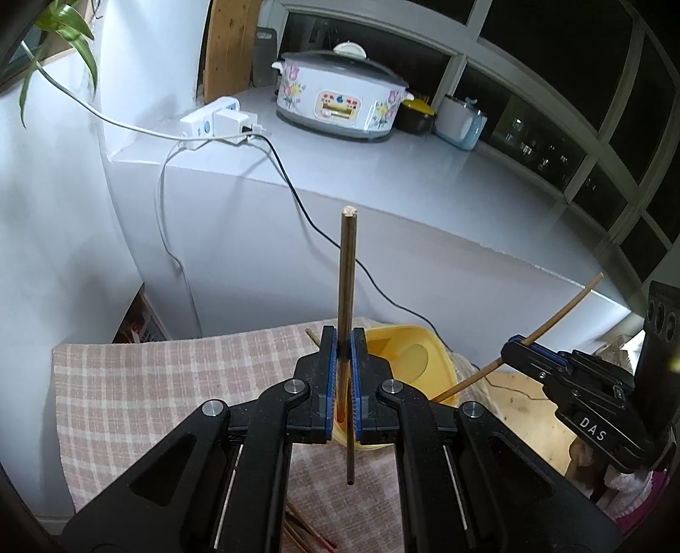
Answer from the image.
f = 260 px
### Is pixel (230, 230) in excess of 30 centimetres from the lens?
Yep.

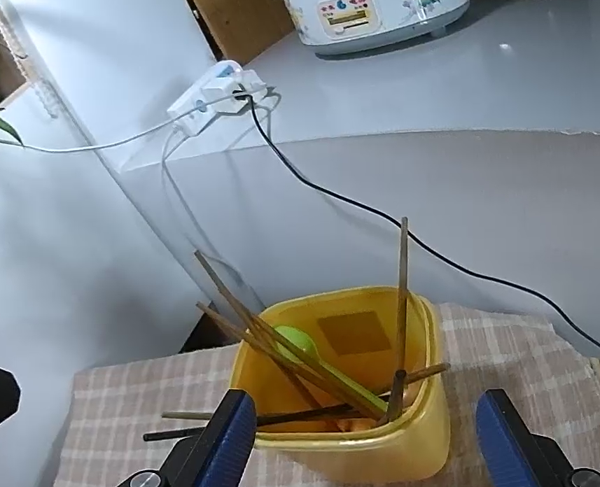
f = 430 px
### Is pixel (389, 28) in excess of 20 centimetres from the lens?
Yep.

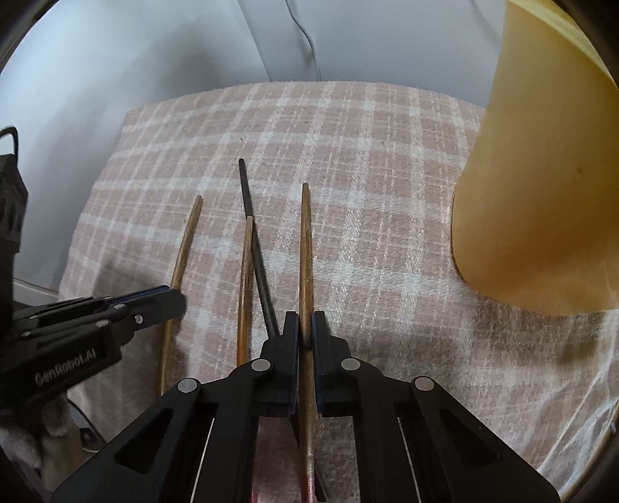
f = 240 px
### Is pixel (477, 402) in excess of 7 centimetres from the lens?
Yep.

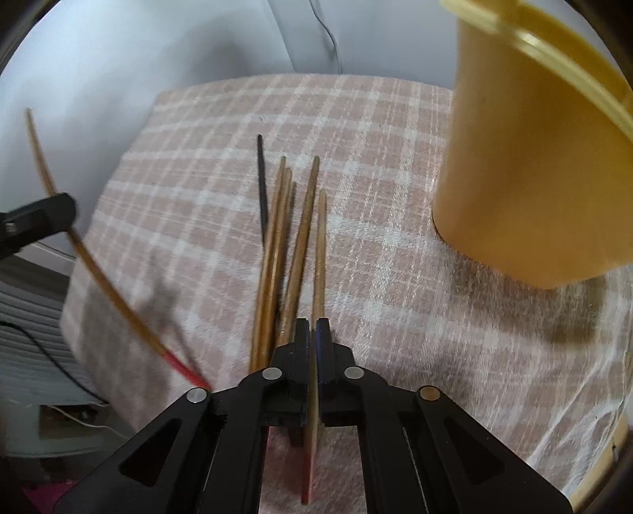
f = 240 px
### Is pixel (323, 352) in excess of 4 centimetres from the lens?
Yep.

